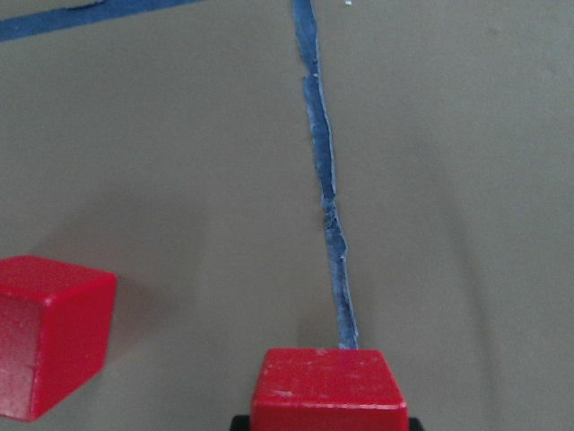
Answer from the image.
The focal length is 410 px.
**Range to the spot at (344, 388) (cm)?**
Roughly 14.0 cm.

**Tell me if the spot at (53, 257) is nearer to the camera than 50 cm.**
Yes

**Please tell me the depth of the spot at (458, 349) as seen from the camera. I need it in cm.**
18.7 cm, roughly.

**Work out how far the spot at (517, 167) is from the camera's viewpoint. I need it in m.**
That's 0.181 m.

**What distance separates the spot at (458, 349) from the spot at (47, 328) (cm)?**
Best guess: 17.0 cm.

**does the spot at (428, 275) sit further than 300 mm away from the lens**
No

